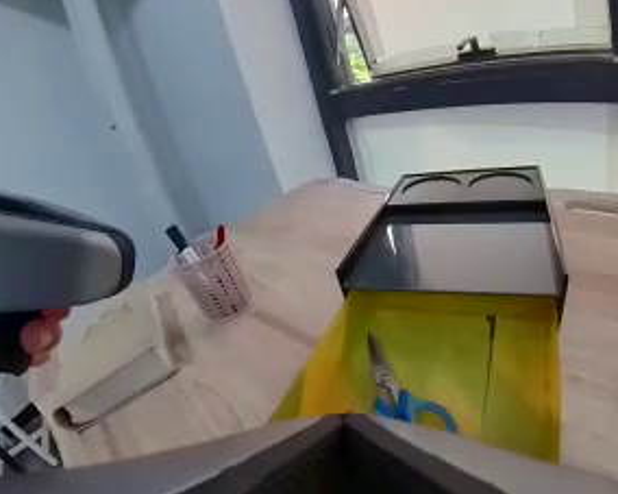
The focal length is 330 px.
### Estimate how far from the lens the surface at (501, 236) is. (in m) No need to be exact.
0.31 metres

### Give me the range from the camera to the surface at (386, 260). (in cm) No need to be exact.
34 centimetres

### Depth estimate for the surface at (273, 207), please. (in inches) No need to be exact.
31 inches

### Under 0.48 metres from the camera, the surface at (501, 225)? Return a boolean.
true

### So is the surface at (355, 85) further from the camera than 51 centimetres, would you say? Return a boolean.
true

